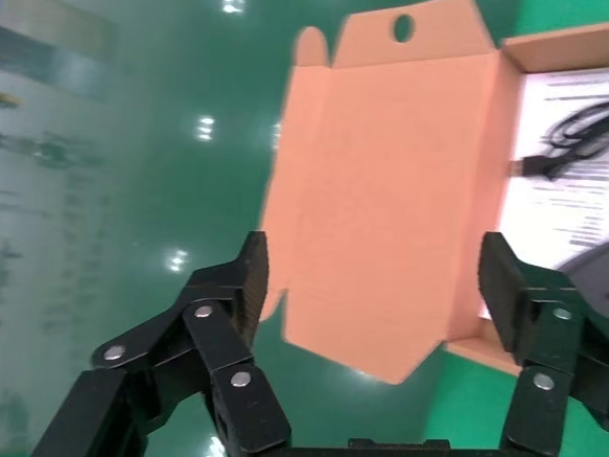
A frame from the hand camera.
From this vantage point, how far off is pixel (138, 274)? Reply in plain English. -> Measured from the camera, pixel (138, 274) is 0.769 m away.
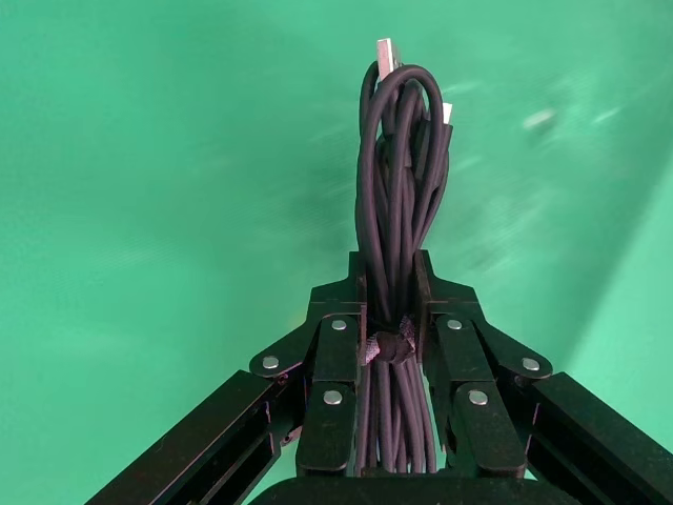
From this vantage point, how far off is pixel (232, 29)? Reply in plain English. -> Measured from the camera, pixel (232, 29) is 0.188 m away.
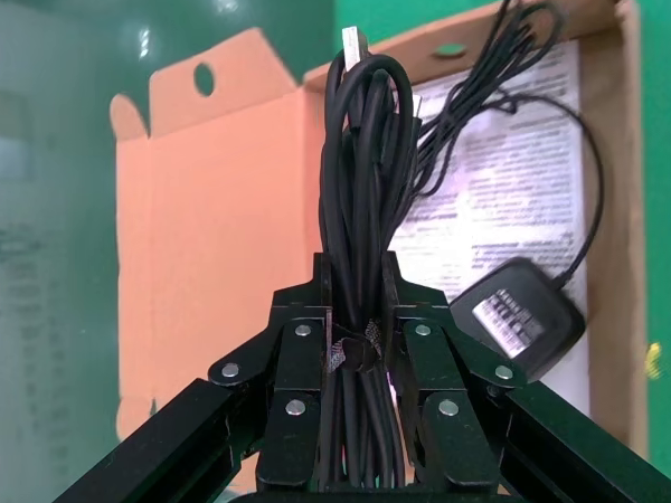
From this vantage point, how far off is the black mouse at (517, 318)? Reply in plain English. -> Measured from the camera, the black mouse at (517, 318) is 0.242 m away.
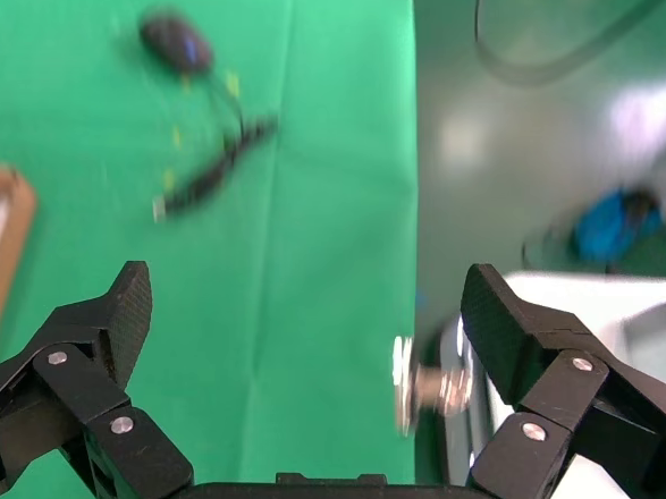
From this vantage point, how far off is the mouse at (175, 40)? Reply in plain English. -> Measured from the camera, the mouse at (175, 40) is 0.564 m away.
